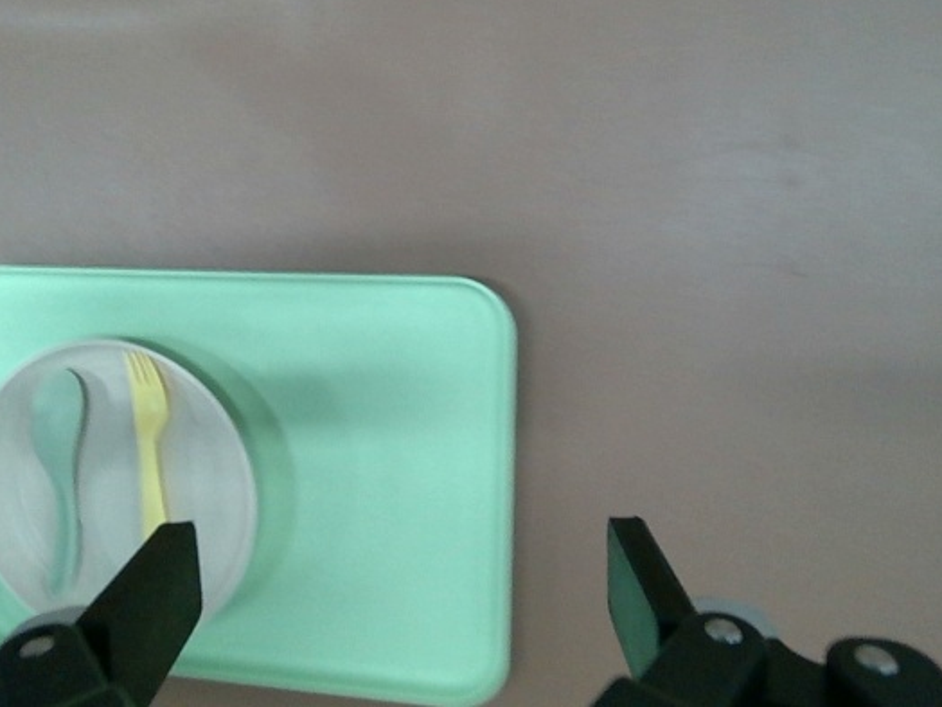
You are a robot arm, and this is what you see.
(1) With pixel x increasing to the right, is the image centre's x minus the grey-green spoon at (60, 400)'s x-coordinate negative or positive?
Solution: positive
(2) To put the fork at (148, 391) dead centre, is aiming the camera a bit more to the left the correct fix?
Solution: yes
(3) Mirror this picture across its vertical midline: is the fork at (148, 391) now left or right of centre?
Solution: right
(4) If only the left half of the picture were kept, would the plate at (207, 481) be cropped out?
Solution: no
